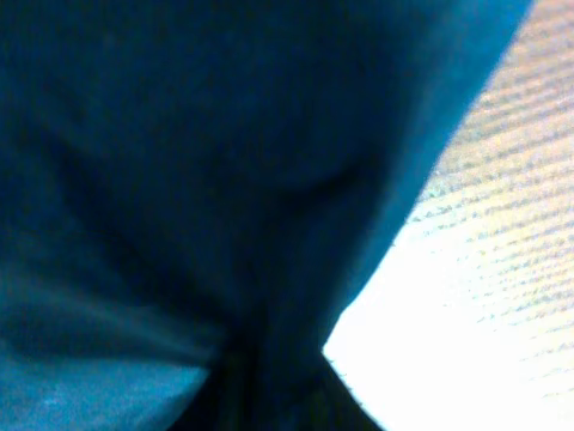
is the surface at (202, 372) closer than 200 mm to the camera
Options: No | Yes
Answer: Yes
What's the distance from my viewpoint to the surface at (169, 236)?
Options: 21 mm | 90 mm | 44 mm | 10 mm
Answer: 90 mm
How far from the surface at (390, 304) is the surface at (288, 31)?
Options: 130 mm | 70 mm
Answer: 70 mm
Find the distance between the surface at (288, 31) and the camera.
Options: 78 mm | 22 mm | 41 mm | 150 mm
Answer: 78 mm
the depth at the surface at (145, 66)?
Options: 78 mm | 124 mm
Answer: 78 mm
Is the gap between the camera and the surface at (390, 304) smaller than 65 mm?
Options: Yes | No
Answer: No
